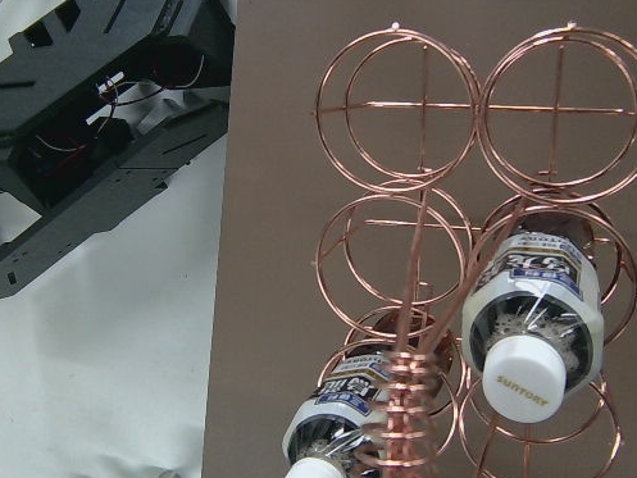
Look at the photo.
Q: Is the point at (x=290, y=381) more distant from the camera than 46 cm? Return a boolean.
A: true
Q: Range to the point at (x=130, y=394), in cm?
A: 78.7
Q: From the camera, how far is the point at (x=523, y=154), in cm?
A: 52.4
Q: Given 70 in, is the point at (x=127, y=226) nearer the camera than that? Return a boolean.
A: true
